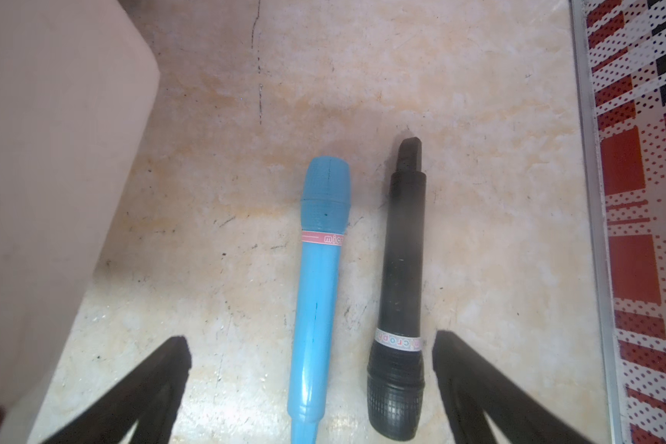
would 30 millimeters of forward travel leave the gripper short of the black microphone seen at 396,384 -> Yes.
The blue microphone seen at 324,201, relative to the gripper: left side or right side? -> Right.
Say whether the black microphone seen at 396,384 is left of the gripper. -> No.
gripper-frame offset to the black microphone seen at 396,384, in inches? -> 2.6 inches right, 4.3 inches down, 2.3 inches forward.
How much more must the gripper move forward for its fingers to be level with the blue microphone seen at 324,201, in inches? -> 5.2 inches forward.
